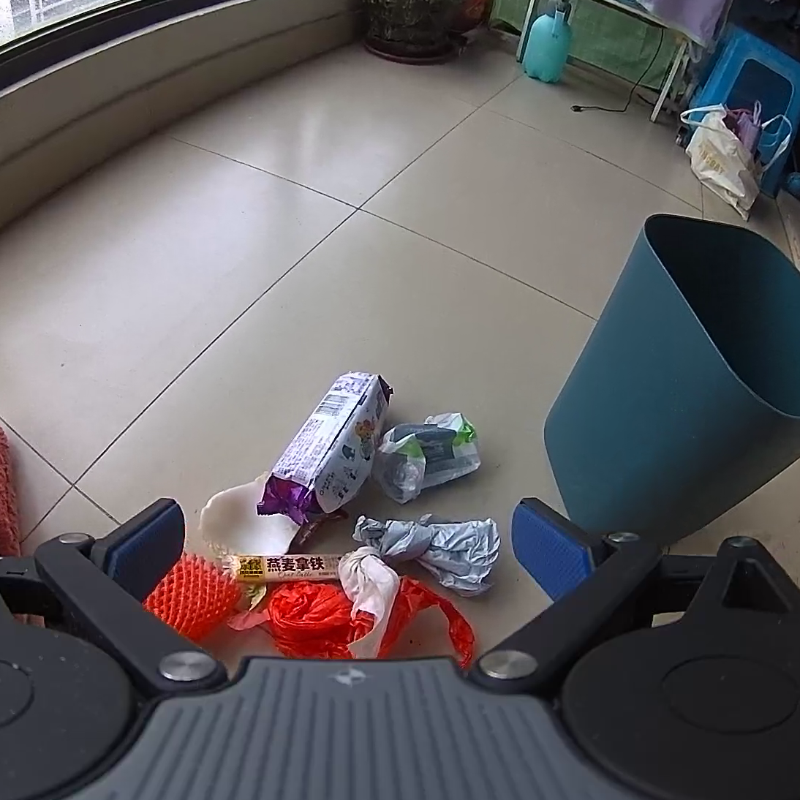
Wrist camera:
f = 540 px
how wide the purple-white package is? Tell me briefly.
Probably around 3.0 inches.
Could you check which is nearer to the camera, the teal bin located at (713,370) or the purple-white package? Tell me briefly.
Should be the teal bin.
